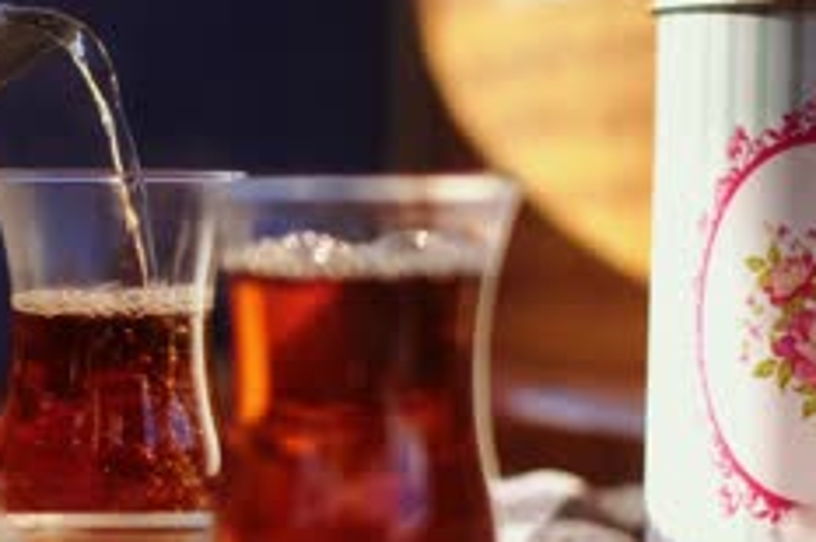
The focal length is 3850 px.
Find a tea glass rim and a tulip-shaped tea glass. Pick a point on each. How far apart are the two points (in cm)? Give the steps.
Tea glass rim: pixel (376, 187), depth: about 71.8 cm
Tulip-shaped tea glass: pixel (358, 400), depth: about 72.7 cm
Gap in the image plane: about 4.0 cm
Depth gap = 72.7 - 71.8 = 0.9 cm
Straight-line distance = sqrt(gap in the image plane^2 + depth gap^2) = sqrt(4.0^2 + 0.9^2) = 4.1 cm
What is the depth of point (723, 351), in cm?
84.3
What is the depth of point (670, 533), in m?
0.862
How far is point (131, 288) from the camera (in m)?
0.855
